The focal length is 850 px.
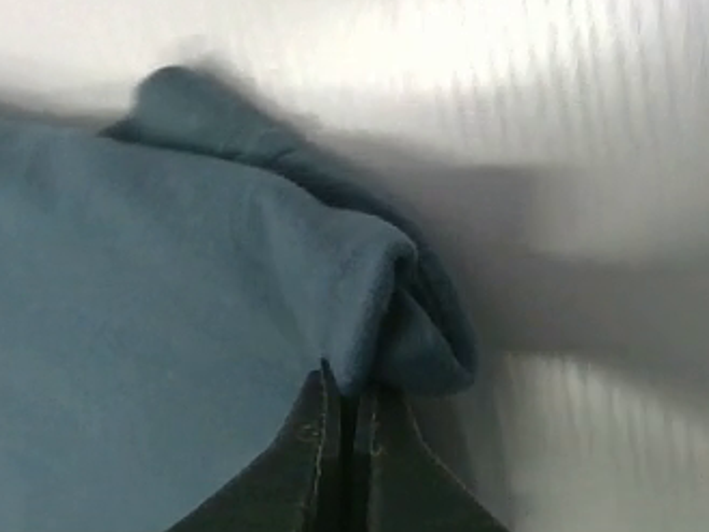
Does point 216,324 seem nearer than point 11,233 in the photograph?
Yes

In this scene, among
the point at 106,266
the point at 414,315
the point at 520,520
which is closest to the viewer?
the point at 414,315

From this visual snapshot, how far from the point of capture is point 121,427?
197 millimetres

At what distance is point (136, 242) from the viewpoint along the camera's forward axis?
172 mm

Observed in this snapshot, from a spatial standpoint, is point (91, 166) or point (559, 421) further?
point (91, 166)

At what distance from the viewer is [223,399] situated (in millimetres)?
173

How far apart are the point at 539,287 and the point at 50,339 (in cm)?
11.9

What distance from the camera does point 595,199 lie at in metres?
0.130

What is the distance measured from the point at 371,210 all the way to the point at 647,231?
0.048 m

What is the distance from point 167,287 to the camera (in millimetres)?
172

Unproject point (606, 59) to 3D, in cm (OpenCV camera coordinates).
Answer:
(3.7, -3.0, 12.2)

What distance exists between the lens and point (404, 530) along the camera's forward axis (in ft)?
0.263

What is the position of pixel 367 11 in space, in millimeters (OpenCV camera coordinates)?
(2, -42, 141)

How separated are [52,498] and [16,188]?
0.277 ft

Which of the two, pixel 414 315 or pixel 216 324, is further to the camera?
pixel 216 324

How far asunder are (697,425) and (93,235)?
0.402 feet

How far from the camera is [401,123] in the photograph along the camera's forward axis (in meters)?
0.144

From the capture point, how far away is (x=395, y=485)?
93 millimetres

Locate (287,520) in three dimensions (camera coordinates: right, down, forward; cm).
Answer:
(-0.7, 2.5, 8.4)

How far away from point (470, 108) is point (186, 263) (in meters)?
0.065

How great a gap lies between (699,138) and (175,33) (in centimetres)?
10.0

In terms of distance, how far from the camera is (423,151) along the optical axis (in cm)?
14.4

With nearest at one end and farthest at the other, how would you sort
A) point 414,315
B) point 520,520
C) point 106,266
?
point 414,315 < point 520,520 < point 106,266
